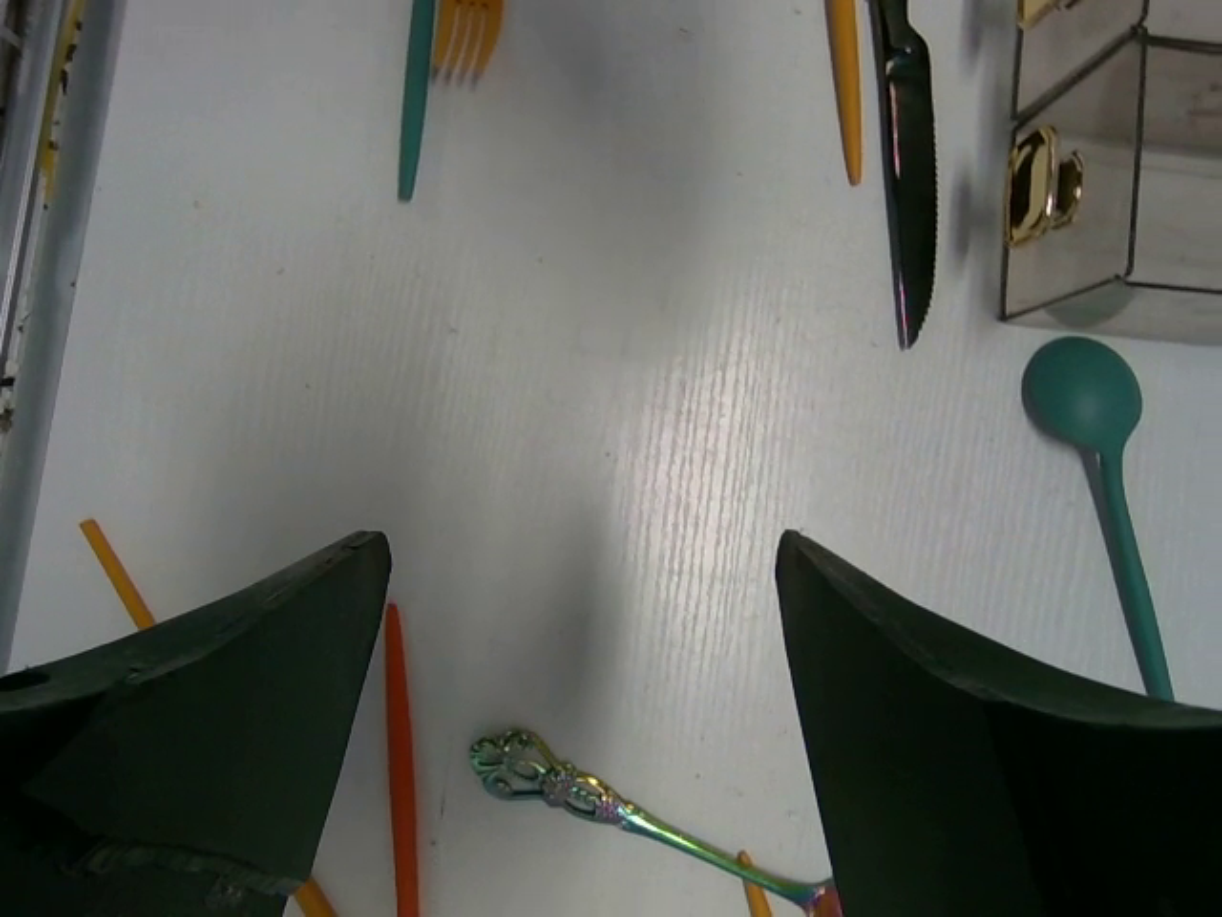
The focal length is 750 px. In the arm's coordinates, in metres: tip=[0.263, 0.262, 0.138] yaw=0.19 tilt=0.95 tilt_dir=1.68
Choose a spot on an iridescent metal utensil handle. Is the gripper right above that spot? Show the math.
Iridescent metal utensil handle: pixel (516, 765)
Spot straight below the gripper: (558, 533)
Error right in the picture ≈ -0.015 m
Error up in the picture ≈ -0.083 m
Picture right, in the arm's axes = (cos(yaw), sin(yaw)) = (cos(0.19), sin(0.19)) = (0.982, 0.189)
Picture up, in the arm's axes = (-sin(yaw), cos(yaw)) = (-0.189, 0.982)
Move = error right × picture right + error up × picture up = -0.015 × (0.982, 0.189) + (-0.083) × (-0.189, 0.982) = (0.001, -0.084) m
Goal = tip + move = (0.263, 0.262) + (0.001, -0.084) = (0.264, 0.178) m
Distance to move = √(0.001² + (-0.084)²) = 0.084 m
Lined up (within 0.02 m)? 0.084 ≥ 0.02, so no
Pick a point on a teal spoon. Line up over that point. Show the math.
Teal spoon: pixel (1079, 386)
Spot straight below the gripper: (558, 533)
Error right in the picture ≈ 0.194 m
Error up in the picture ≈ 0.056 m
Picture right, in the arm's axes = (cos(yaw), sin(yaw)) = (cos(0.19), sin(0.19)) = (0.982, 0.189)
Picture up, in the arm's axes = (-sin(yaw), cos(yaw)) = (-0.189, 0.982)
Move = error right × picture right + error up × picture up = 0.194 × (0.982, 0.189) + 0.056 × (-0.189, 0.982) = (0.180, 0.092) m
Goal = tip + move = (0.263, 0.262) + (0.180, 0.092) = (0.443, 0.354) m
Distance to move = √(0.180² + 0.092²) = 0.202 m
Lined up before the move (within 0.02 m)? 0.202 ≥ 0.02, so no
